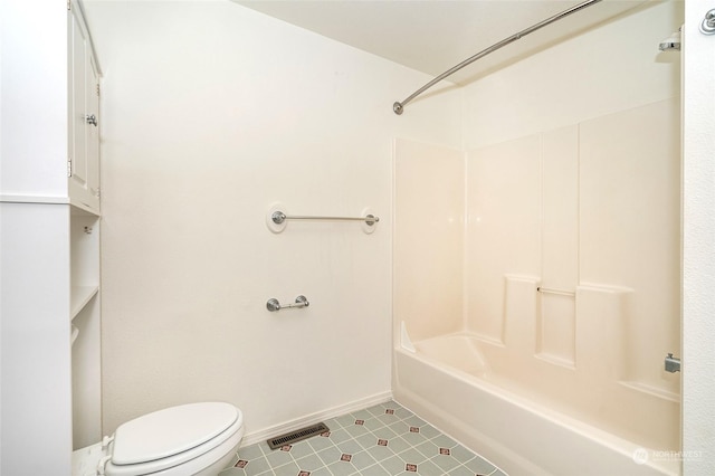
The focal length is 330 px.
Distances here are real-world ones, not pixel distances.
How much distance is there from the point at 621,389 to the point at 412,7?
232cm

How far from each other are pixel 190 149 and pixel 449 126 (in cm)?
187

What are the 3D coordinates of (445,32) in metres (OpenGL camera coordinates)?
(0.52, 1.22, -1.98)

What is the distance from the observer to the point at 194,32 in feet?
5.39

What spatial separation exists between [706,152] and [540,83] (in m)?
1.41

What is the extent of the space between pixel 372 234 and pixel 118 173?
1.40m

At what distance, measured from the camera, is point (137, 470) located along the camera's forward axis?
1.11 meters

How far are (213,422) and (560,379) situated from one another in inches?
77.0

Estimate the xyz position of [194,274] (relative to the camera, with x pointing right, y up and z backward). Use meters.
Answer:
(-0.81, -0.18, -1.65)

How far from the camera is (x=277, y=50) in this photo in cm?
187

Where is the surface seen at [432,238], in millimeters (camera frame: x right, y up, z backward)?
(563, -4, -2484)

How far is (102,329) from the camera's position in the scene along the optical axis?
1.47 metres

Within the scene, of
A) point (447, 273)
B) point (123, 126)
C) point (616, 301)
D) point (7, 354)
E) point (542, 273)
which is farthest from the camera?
point (447, 273)

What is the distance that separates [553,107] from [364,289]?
5.48 feet

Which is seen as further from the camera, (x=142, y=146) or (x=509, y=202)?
(x=509, y=202)

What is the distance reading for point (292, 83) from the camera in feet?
6.28

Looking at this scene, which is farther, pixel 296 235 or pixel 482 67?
pixel 482 67

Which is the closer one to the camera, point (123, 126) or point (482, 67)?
point (123, 126)

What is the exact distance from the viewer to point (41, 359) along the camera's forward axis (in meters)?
0.88

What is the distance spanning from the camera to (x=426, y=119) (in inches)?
97.2

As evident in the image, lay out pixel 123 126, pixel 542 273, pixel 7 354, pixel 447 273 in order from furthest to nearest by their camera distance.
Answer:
pixel 447 273, pixel 542 273, pixel 123 126, pixel 7 354

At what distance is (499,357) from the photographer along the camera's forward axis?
238 centimetres

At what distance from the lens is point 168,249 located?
1589mm
